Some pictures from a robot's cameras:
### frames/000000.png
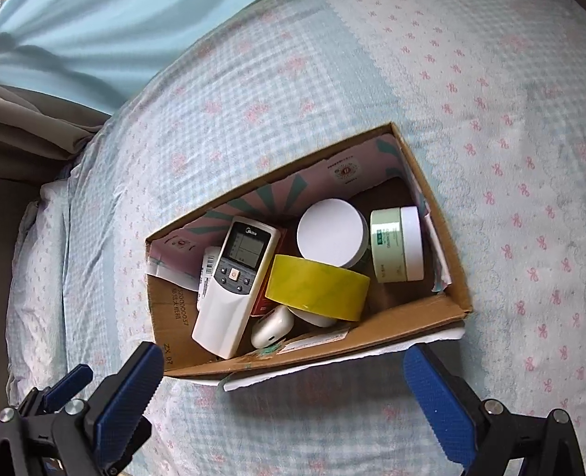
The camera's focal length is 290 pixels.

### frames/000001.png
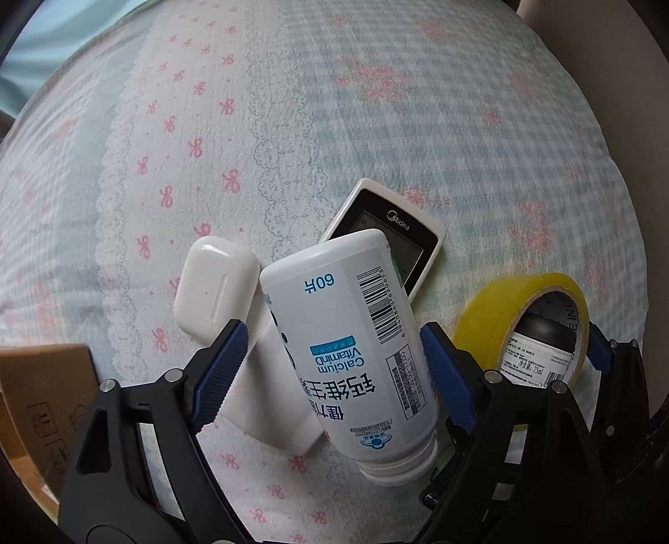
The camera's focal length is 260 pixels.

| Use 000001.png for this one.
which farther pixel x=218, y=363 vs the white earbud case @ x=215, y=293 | the white earbud case @ x=215, y=293 |
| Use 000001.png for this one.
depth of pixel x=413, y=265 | 12.5 centimetres |
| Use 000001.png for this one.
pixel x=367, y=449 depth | 7.0 centimetres |
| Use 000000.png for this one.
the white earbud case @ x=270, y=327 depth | 30.1 centimetres |
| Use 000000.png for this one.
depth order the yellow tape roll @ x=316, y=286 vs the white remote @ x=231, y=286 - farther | the white remote |
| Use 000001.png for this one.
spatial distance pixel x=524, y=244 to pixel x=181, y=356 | 23.7 centimetres |
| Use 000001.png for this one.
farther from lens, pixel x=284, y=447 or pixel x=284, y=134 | pixel x=284, y=134 |
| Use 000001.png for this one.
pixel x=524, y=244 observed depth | 14.2 centimetres |
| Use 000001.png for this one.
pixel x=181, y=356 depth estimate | 13.0 centimetres |
